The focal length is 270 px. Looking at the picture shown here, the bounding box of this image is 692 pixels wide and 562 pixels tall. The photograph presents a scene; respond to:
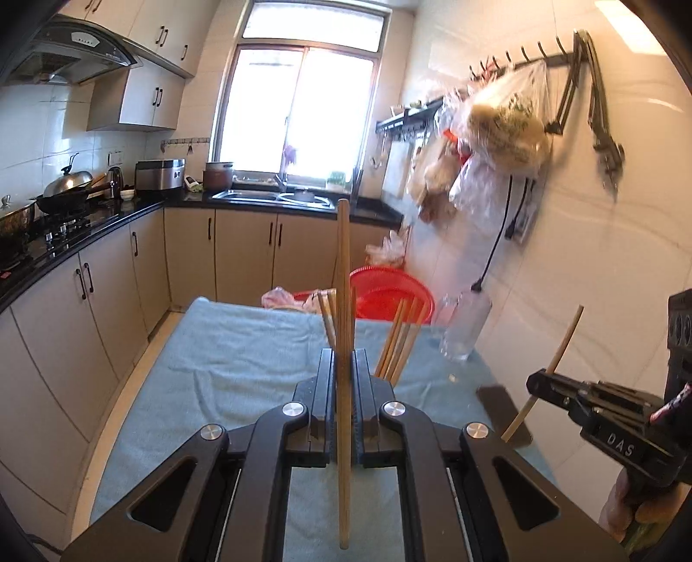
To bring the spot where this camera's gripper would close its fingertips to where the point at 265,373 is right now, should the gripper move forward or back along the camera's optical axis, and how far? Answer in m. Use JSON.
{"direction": "forward", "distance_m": 0.305}

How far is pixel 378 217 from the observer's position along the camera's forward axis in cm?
152.1

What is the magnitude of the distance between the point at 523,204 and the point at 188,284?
1.772 meters

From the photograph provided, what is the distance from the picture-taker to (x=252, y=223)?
1.398 m

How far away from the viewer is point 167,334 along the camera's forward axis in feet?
4.536

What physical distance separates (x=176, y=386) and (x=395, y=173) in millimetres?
1615

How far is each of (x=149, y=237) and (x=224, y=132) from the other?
106.1 cm

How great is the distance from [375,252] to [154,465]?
1277 mm

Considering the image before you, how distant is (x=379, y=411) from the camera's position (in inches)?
3.07

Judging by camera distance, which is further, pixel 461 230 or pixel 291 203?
pixel 291 203

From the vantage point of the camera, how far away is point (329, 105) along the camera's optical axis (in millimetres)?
1661

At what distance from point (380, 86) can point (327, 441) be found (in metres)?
2.157

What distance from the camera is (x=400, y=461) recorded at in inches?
2.58

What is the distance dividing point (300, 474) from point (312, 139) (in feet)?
6.640

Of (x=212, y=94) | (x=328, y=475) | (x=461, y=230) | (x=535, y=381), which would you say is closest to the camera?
(x=535, y=381)

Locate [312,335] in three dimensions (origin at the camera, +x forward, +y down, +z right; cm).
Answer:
(56.0, 10.0, -6.7)

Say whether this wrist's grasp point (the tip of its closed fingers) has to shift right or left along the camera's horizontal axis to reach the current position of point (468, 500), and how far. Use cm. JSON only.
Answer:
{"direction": "right", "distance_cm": 3.5}

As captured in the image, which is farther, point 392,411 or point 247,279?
point 247,279

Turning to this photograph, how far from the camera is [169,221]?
130.1 centimetres

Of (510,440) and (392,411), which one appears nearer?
(392,411)

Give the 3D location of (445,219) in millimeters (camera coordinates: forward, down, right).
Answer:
(1020, -282, 418)

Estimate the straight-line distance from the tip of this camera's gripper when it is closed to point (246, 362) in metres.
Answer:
0.376

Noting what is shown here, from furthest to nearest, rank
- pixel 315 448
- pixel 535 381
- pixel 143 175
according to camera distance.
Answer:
pixel 143 175 > pixel 535 381 > pixel 315 448

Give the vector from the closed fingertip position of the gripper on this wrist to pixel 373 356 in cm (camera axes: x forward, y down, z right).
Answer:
(40.5, 10.7, 6.0)

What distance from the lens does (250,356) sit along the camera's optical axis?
1.519 ft

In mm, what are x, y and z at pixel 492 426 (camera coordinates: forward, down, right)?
(391, 257, 276)

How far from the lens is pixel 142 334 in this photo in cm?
117.0
